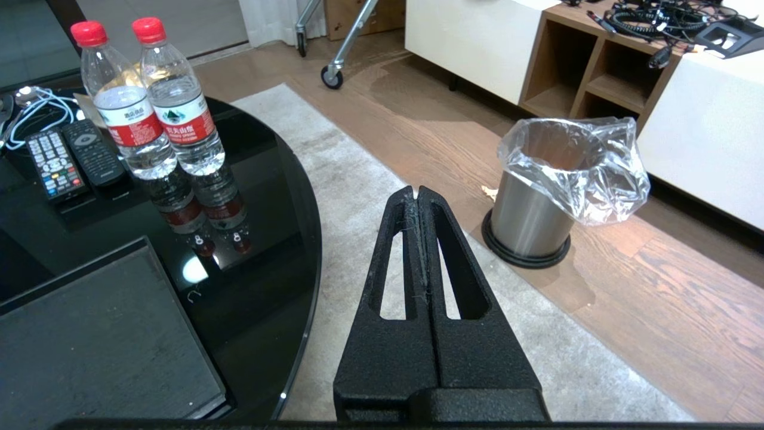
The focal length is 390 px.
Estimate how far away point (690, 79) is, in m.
0.882
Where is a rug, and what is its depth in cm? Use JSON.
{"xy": [595, 390], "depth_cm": 78.7}
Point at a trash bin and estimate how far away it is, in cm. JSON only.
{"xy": [574, 178], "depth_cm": 76.9}
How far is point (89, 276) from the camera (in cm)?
45.3
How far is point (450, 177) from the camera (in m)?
1.251
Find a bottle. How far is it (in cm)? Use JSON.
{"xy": [115, 88], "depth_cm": 44.7}
